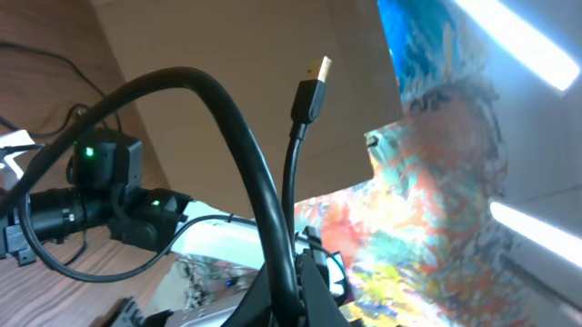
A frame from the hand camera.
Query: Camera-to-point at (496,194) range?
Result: 2.30 metres
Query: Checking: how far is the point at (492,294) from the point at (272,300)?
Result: 3.17 metres
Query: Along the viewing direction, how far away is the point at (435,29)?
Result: 2.07 metres
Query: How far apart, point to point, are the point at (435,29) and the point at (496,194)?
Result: 1.35 metres
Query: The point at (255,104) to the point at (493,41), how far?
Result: 2.04 metres
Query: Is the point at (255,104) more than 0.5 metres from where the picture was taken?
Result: Yes
